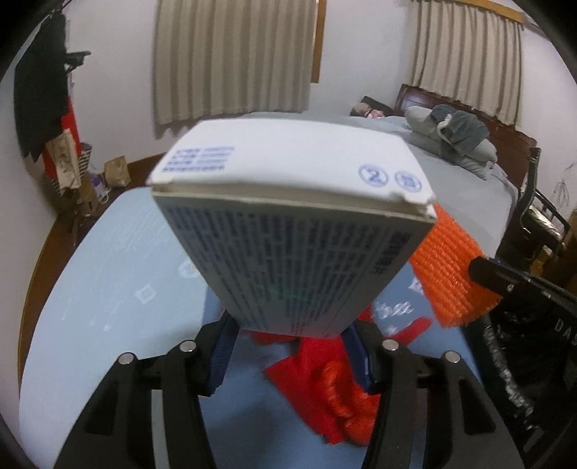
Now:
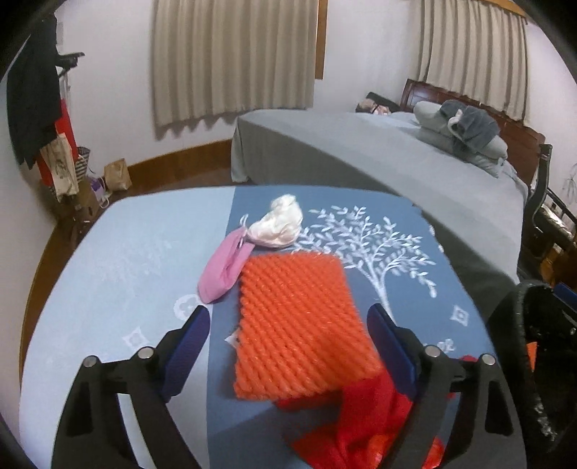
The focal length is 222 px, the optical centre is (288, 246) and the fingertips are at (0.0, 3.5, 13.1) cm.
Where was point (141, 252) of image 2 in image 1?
[150, 227]
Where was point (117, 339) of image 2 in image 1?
[130, 294]
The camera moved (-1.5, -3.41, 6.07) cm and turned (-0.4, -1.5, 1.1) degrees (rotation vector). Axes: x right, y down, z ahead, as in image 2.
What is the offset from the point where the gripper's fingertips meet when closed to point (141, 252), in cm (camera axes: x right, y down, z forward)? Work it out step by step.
In image 1: (150, 227)
Lens distortion: too large to triangulate
Depth ≈ 24.3 cm
Right of the camera ≈ -19.2 cm
Down from the camera ≈ 0.9 cm
From the fingertips = (right, down, depth) − fingertips = (-19.2, 0.9, 24.3) − (0.0, 3.5, 13.1) = (-19.2, -2.6, 11.2) cm
Between the fingers? no
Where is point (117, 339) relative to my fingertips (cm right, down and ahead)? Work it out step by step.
In image 1: (130, 294)
Lens distortion: too large to triangulate
Depth ≈ 15.4 cm
Right of the camera ≈ -16.8 cm
Down from the camera ≈ 9.2 cm
From the fingertips = (right, down, depth) − fingertips = (-16.8, 9.2, 15.4) − (0.0, 3.5, 13.1) = (-16.8, 5.7, 2.3) cm
Between the fingers? no
